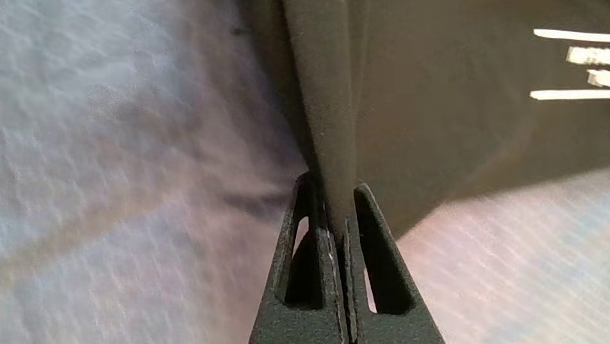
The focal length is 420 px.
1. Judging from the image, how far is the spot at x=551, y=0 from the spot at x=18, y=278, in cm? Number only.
20.9
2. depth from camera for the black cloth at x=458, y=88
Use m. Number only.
0.162
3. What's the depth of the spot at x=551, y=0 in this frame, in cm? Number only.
17.2
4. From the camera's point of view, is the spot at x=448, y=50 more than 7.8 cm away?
yes
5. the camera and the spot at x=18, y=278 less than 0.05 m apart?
no
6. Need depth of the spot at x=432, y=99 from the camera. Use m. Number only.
0.157
